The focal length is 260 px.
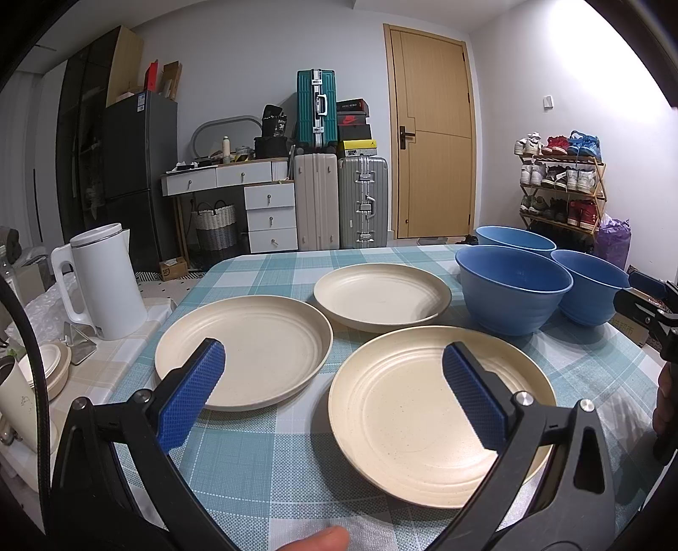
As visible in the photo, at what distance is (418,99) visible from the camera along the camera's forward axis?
2314 mm

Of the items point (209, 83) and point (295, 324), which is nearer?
point (295, 324)

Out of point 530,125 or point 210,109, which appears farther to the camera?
point 210,109

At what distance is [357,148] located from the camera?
2067 millimetres

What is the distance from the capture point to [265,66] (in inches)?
81.30

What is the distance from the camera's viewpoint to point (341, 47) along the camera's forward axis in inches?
79.38

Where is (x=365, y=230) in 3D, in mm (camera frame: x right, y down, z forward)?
(290, -293, 2194)

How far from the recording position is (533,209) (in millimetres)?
1684

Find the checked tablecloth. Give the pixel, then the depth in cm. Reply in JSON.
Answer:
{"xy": [271, 462], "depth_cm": 16.6}

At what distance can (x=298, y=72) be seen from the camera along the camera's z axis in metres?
1.775

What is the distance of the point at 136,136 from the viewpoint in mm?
1699

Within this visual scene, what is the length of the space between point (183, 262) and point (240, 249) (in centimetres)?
55.9

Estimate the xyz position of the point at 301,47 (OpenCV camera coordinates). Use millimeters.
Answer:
(-310, -2297, 1998)

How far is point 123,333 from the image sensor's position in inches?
18.13

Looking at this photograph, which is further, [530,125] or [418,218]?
[418,218]

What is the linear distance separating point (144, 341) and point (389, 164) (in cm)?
264.9

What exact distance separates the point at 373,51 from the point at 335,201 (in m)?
1.836

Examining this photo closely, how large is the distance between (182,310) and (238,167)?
1825mm
